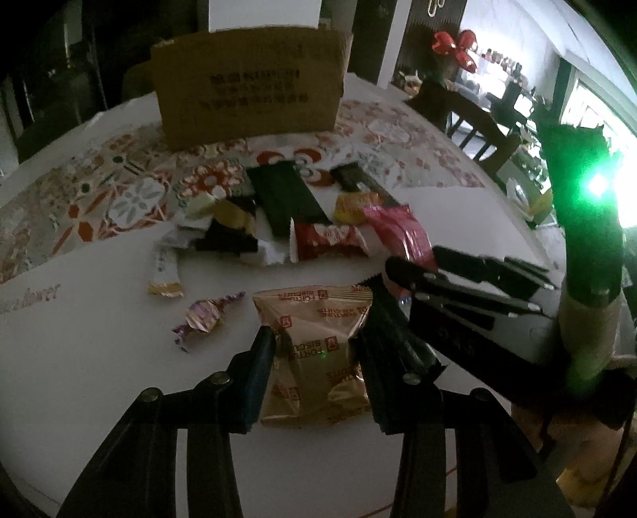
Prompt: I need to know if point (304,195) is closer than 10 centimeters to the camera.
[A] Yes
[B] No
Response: [B]

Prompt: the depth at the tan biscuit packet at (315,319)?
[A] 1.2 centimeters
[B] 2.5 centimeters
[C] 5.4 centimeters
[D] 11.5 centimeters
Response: [D]

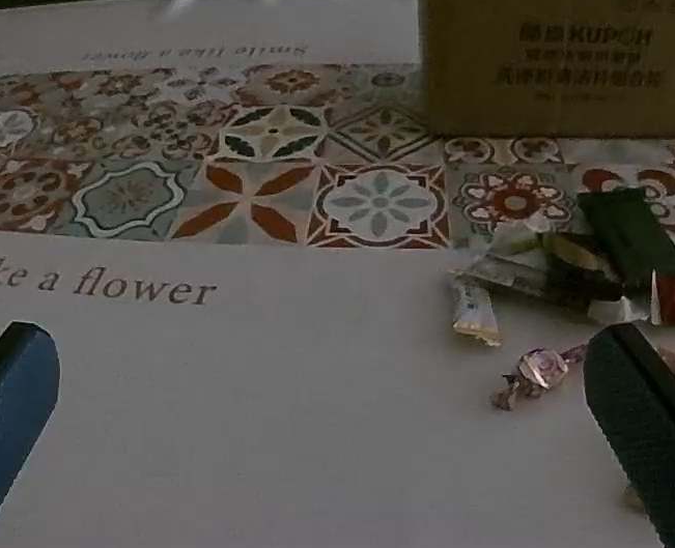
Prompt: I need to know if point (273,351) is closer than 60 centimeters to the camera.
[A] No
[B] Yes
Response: [B]

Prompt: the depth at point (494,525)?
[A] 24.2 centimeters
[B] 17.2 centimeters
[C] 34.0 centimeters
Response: [A]

